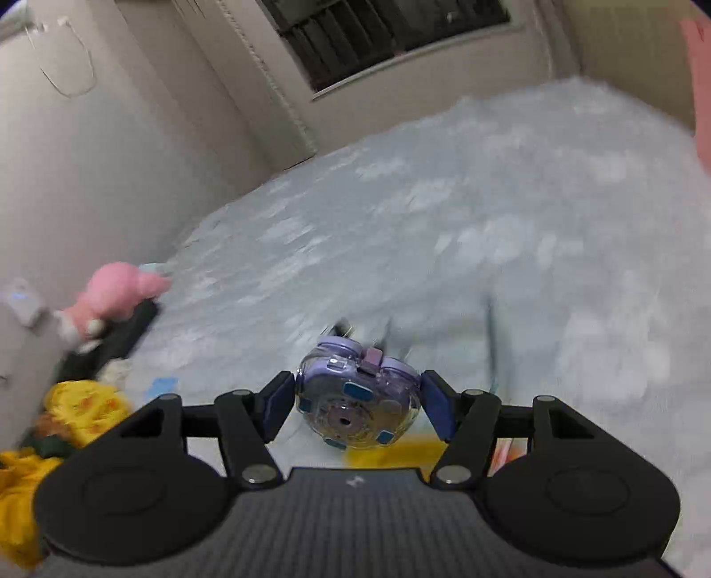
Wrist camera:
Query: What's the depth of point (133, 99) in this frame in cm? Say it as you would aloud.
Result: One hundred twenty-three centimetres
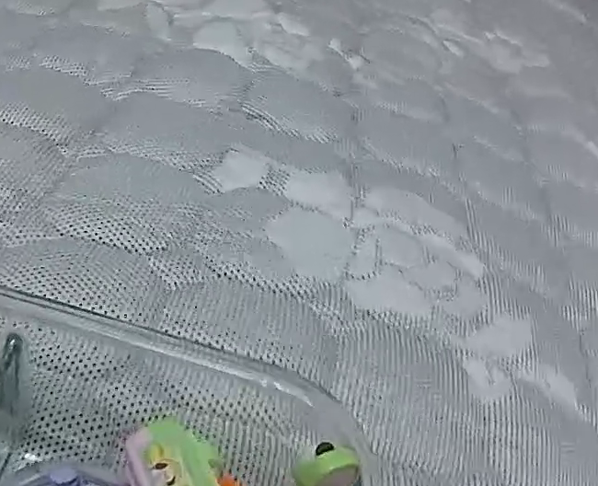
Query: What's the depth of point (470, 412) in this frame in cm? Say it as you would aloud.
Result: Twenty-eight centimetres
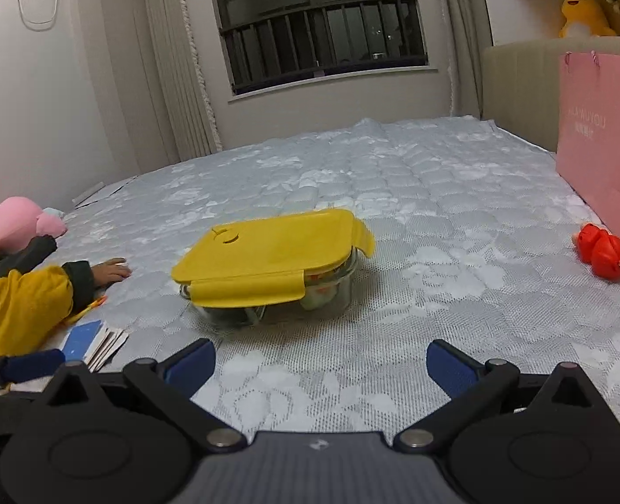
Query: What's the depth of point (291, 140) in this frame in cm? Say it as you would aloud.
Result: One hundred twenty-six centimetres
